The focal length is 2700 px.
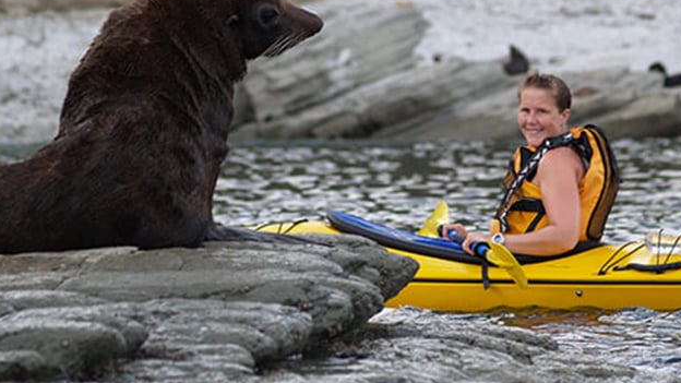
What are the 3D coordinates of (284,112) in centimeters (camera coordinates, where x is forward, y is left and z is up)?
(4403, 92, 128)

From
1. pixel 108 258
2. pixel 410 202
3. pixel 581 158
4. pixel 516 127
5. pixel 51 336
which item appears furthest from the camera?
pixel 516 127

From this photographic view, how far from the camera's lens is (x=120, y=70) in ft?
37.6

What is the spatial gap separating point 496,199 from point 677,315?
11596 mm

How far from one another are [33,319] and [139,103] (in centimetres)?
248

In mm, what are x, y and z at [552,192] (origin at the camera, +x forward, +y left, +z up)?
(14109, -1110, -6)

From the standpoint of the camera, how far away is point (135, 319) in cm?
947

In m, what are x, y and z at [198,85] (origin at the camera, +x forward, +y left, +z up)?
(11.68, 0.62, 0.46)

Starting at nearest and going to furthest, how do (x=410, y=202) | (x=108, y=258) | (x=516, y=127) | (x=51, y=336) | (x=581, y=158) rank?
1. (x=51, y=336)
2. (x=108, y=258)
3. (x=581, y=158)
4. (x=410, y=202)
5. (x=516, y=127)

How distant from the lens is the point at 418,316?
46.4 ft

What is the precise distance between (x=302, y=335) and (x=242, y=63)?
2.76 metres

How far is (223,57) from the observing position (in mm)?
11986

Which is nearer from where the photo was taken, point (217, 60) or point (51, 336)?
point (51, 336)

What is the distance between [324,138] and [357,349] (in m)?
31.4

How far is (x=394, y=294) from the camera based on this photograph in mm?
11696

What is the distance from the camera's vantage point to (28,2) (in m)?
55.3

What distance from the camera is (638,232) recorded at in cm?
2066

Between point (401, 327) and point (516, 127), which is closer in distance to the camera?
point (401, 327)

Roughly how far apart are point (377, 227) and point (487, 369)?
5560 mm

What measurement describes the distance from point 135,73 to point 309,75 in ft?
111

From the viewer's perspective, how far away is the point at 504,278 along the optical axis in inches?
575

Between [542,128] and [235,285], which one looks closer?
[235,285]

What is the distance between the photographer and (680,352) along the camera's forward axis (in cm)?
1218
